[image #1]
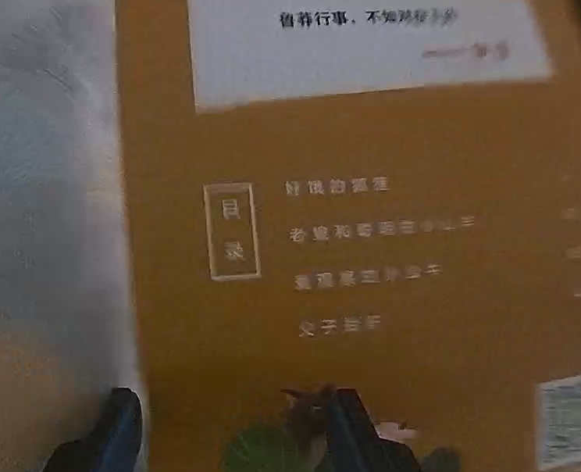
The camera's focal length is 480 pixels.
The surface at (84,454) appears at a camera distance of 0.09 m.
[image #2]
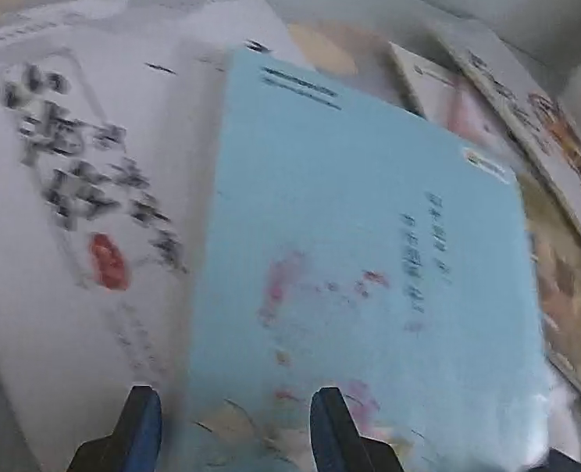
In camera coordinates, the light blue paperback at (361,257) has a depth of 0.17 m.
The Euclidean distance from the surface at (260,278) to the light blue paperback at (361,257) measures 0.04 m.
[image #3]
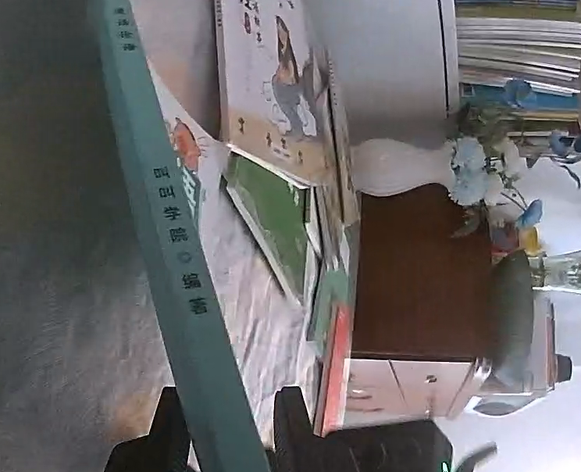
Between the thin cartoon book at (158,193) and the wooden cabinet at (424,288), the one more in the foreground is the thin cartoon book.
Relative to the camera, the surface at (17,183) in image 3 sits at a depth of 0.14 m.
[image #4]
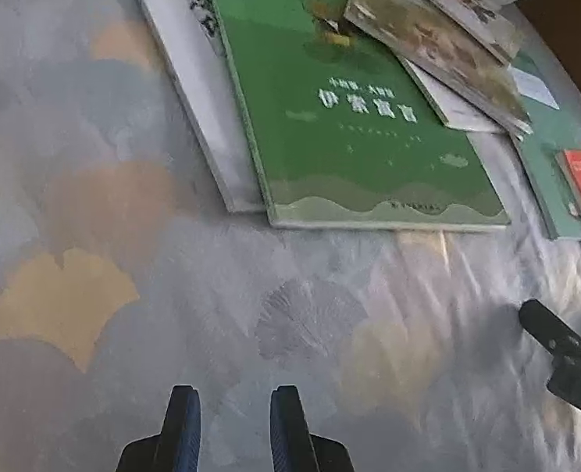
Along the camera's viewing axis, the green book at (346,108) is 0.27 m out.
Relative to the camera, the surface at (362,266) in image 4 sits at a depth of 0.23 m.
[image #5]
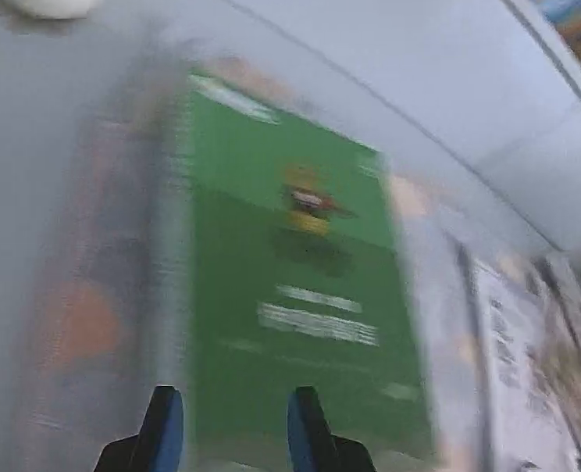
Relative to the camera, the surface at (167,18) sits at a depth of 0.34 m.
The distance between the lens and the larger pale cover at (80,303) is 0.20 m.
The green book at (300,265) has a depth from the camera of 0.25 m.
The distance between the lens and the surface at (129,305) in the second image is 0.14 m.
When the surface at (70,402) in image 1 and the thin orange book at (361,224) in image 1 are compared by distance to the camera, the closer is the surface at (70,402) in image 1.
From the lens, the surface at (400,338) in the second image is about 0.17 m away.
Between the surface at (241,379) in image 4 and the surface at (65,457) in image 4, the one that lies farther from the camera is the surface at (241,379) in image 4.
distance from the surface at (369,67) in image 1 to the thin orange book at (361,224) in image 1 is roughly 0.05 m
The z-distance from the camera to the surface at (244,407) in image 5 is 0.20 m.
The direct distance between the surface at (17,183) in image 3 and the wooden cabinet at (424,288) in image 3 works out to 0.74 m.
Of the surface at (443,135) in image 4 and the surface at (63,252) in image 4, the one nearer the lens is the surface at (63,252) in image 4.
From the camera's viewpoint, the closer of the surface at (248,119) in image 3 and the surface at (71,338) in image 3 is the surface at (71,338) in image 3.
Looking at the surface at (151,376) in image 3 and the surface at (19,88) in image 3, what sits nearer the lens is the surface at (19,88) in image 3.
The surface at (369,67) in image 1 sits 0.13 m from the camera.
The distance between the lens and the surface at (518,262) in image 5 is 0.54 m.
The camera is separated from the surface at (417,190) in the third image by 0.87 m.
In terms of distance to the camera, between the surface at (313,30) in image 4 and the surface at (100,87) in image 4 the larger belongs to the surface at (313,30) in image 4.
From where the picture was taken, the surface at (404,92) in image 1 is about 0.13 m away.
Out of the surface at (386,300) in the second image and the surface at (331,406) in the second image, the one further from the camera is the surface at (386,300) in the second image.
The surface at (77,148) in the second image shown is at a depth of 0.15 m.
